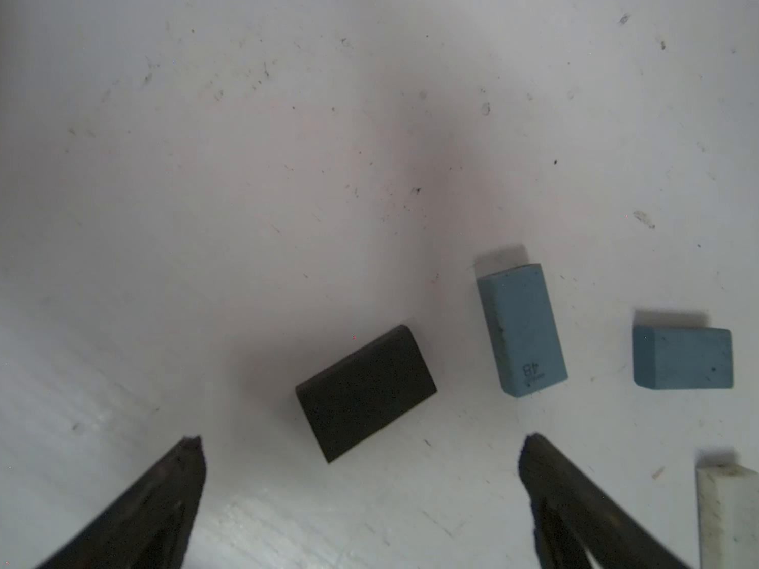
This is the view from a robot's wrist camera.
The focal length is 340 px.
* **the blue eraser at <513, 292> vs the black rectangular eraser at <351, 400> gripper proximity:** The black rectangular eraser.
